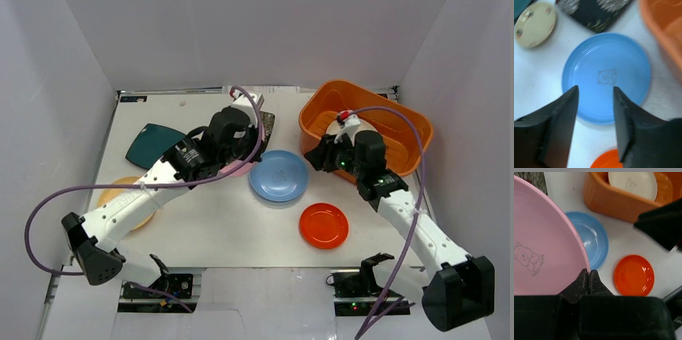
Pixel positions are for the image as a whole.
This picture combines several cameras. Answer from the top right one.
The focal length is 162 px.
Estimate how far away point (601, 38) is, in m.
0.374
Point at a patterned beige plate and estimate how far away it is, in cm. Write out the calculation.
Position in the image: (534, 24)
Edges: (517, 42), (553, 6)
Span in pixels = √((553 − 517)² + (42 − 6)²) = 51 px
True span ≈ 15.5 cm
Depth = focal length × true span / span in pixels = 162 × 15.5 / 51 = 49.2 cm
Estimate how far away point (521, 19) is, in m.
0.501
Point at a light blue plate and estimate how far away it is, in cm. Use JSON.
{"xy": [606, 75], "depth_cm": 36.1}
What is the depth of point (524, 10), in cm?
50.5
